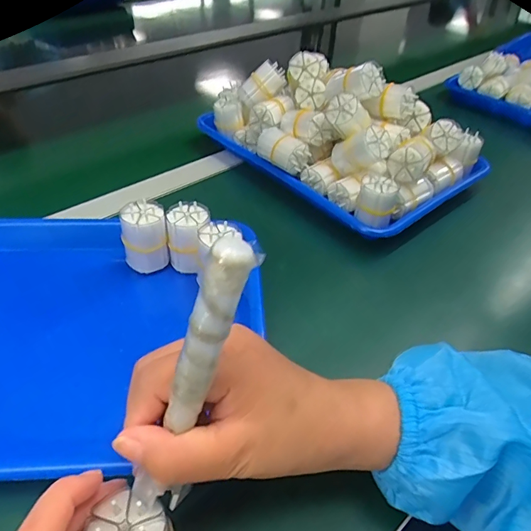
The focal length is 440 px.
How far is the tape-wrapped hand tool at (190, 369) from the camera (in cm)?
19.3
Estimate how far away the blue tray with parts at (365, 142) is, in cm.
54.8
